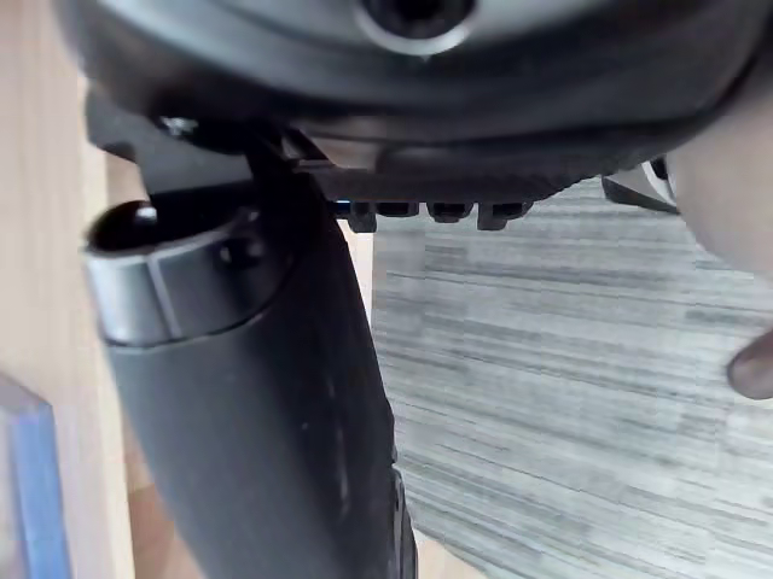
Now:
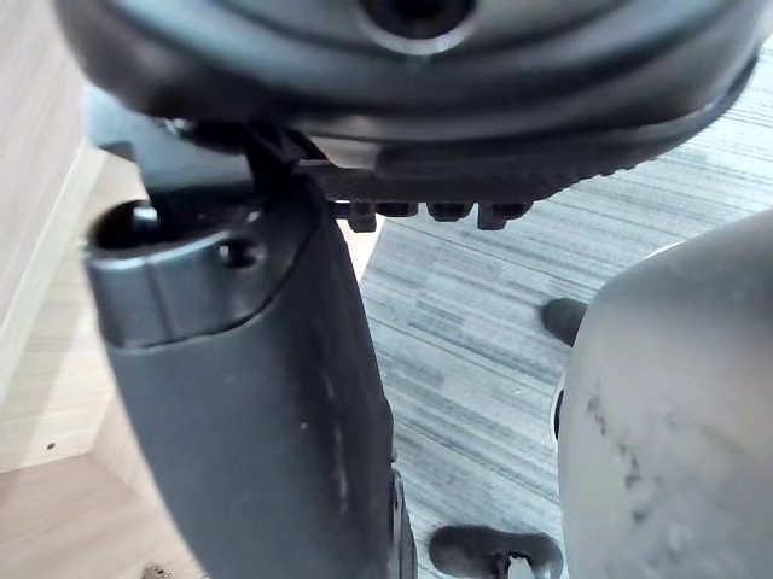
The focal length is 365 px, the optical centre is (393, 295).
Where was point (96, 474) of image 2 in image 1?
hidden
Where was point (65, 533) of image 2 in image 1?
hidden
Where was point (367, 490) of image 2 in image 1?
on the gripper
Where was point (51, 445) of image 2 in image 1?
hidden
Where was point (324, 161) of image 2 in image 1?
on the gripper
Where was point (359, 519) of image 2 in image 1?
on the gripper
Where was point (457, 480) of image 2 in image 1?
[499, 396]
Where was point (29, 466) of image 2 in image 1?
hidden
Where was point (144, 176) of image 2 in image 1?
on the gripper
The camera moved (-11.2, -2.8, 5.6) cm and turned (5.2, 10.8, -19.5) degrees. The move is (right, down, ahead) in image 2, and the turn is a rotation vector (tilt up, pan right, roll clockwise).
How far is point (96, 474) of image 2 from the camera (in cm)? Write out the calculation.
Match in image 1: hidden, so can't triangulate
Depth by eye ~ 61.5 cm
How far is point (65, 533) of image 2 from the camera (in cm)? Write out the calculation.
Match in image 1: hidden, so can't triangulate
Depth by eye ~ 49.1 cm
